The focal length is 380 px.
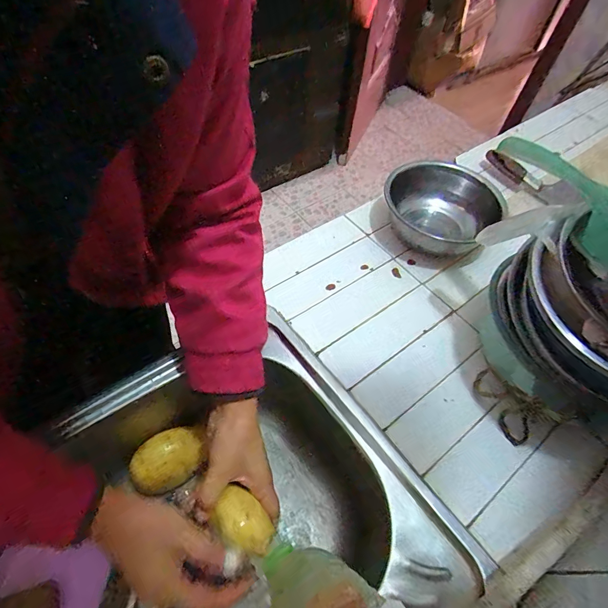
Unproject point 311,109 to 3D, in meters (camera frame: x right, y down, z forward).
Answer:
(0.035, -0.926, 1.831)

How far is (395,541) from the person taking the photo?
381 mm

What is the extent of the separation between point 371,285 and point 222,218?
10.84 inches

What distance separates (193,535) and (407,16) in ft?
8.887

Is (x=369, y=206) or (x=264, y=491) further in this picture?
(x=369, y=206)

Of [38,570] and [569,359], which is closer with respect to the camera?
[569,359]

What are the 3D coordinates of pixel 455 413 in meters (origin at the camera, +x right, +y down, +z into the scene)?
(0.188, 0.137, 0.478)

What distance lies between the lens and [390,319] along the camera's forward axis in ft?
1.863

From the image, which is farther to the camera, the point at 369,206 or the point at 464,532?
the point at 369,206

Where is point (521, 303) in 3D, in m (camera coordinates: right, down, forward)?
(0.229, 0.000, 0.405)

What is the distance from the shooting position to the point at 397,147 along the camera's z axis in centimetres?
203.2

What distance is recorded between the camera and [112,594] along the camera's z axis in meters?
0.454

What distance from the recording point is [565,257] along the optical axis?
351 mm

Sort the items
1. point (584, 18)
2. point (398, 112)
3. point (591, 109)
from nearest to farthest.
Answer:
point (591, 109) → point (584, 18) → point (398, 112)

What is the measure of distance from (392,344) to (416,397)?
0.083m

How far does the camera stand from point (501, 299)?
1.486 feet

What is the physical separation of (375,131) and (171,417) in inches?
78.31

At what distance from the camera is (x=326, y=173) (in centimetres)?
188.5

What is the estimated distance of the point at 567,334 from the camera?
0.346 metres

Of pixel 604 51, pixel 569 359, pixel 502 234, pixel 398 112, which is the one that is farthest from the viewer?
pixel 398 112

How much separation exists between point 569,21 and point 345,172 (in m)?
1.032

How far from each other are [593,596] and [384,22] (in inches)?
74.50

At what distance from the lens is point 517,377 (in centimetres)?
43.4
